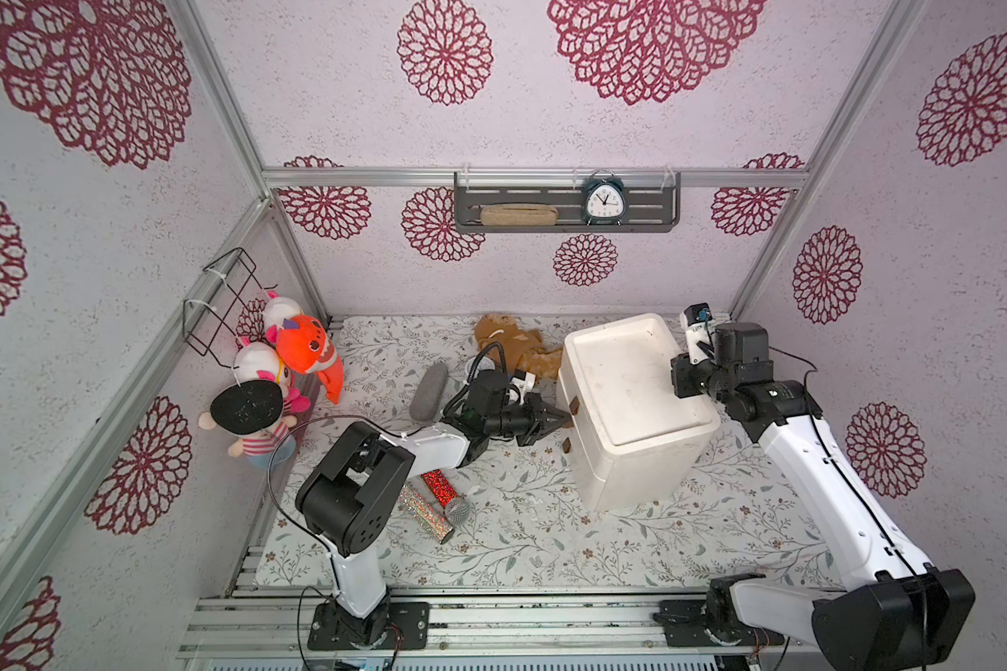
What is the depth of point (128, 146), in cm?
63.5
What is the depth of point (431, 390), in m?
1.04
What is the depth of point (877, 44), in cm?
76.4
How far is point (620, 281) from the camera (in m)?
1.20
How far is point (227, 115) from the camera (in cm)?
82.8
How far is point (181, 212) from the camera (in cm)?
74.1
